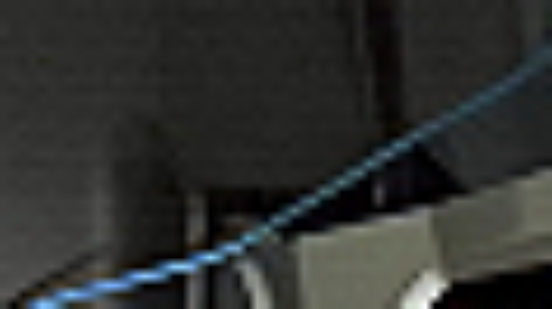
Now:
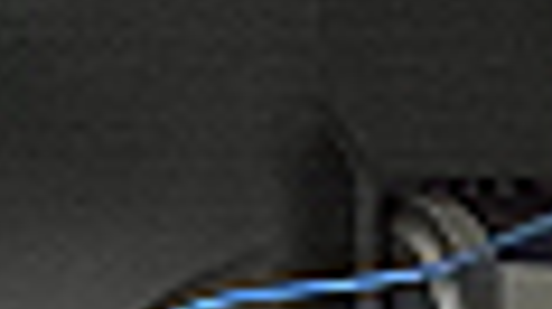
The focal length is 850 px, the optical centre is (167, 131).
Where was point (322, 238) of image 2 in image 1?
[154, 248]
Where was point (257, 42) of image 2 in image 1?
[100, 65]
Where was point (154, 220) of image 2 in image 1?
[2, 230]
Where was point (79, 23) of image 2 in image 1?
out of view
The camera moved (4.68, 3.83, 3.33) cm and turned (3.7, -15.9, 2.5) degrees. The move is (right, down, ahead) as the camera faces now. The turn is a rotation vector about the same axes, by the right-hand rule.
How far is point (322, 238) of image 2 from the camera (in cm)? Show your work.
Match in image 1: (154, 248)
Lens distortion: small
Without the rotation = (154, 248) rotated by (-3.7, 15.9, -2.5) degrees = (403, 305)
Parallax in x = 403 − 322 = 81 px
Pixels from centre = 403 − 167 = 236 px
Depth = (focal length × move right − pixels from centre × move ahead) / parallax = (850 × 4.68 − 236 × 3.33) / 81 = (3978 − 785.88) / 81 = 3192.12 / 81 = 39.4 cm
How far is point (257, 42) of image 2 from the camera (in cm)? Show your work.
Match in image 1: (100, 65)
Lens distortion: small
Without the rotation = (100, 65) rotated by (-3.7, 15.9, -2.5) degrees = (336, 118)
Parallax in x = 336 − 257 = 79 px
Pixels from centre = 336 − 167 = 169 px
Depth = (focal length × move right − pixels from centre × move ahead) / parallax = (850 × 4.68 − 169 × 3.33) / 79 = (3978 − 562.77) / 79 = 3415.23 / 79 = 43.2 cm
